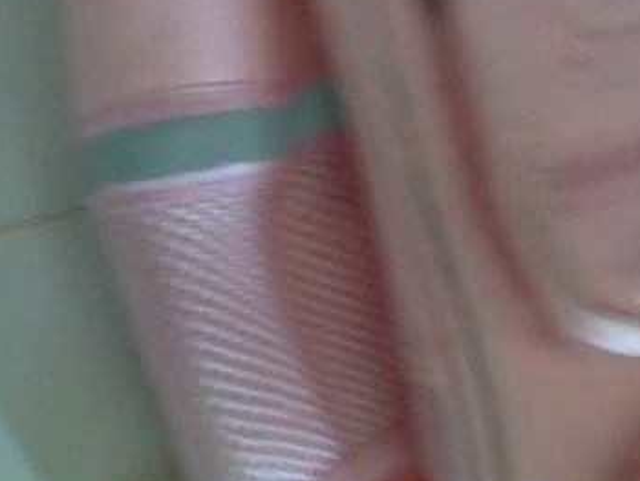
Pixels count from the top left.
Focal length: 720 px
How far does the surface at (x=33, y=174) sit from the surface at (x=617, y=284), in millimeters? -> Roughly 123 millimeters in a straight line.
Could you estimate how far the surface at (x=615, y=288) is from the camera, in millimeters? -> It's 138 millimeters away.
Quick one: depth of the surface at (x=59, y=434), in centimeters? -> I'd say 15.7 centimeters.
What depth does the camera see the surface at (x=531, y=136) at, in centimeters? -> Maybe 14.1 centimeters.
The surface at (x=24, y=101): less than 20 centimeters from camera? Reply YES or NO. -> YES
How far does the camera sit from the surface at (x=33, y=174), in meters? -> Around 0.158 meters.
